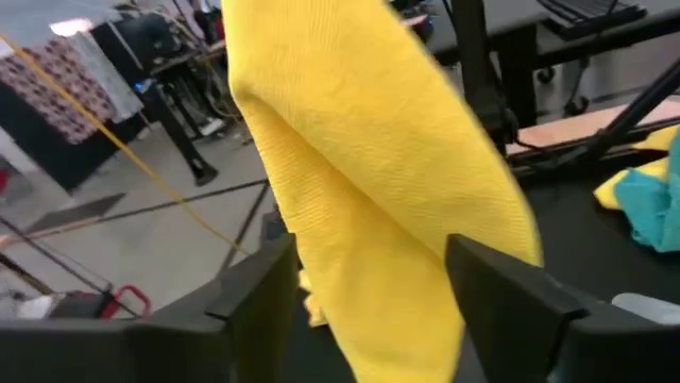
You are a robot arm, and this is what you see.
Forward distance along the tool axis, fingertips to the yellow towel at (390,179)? 1.6 centimeters
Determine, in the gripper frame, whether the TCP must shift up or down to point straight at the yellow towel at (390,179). up
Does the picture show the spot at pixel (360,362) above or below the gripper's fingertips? below
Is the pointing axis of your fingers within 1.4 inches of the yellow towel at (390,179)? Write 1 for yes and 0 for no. 1
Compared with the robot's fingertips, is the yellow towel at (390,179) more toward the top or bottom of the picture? top
